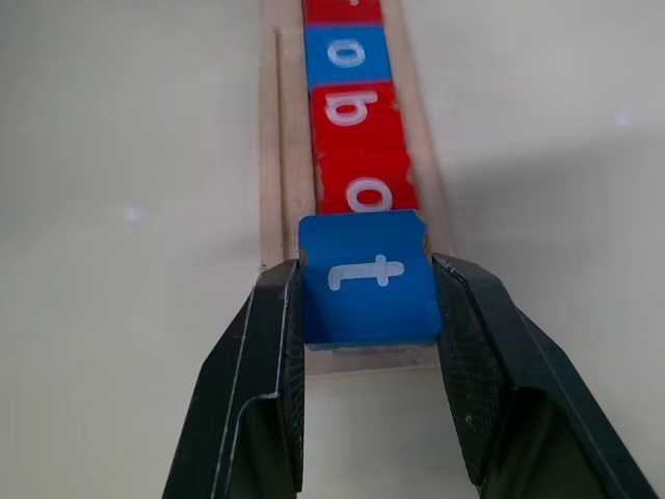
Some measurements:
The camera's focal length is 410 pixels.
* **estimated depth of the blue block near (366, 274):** 9.3 centimeters.
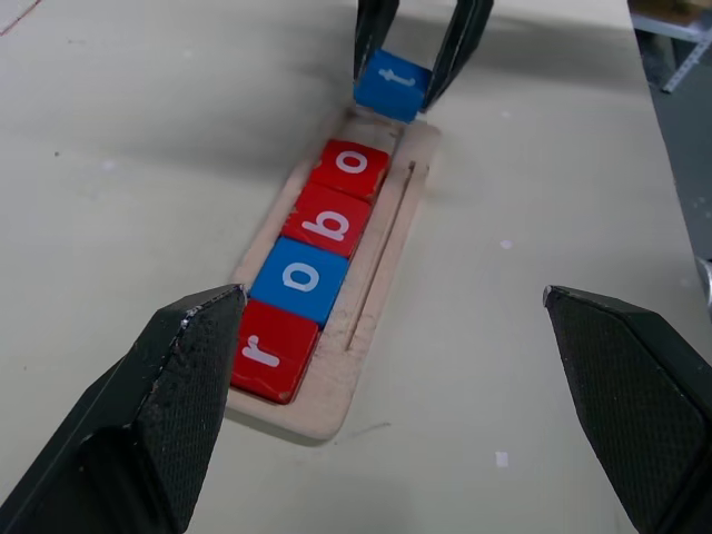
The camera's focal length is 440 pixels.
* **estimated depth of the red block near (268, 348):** 15.0 centimeters.
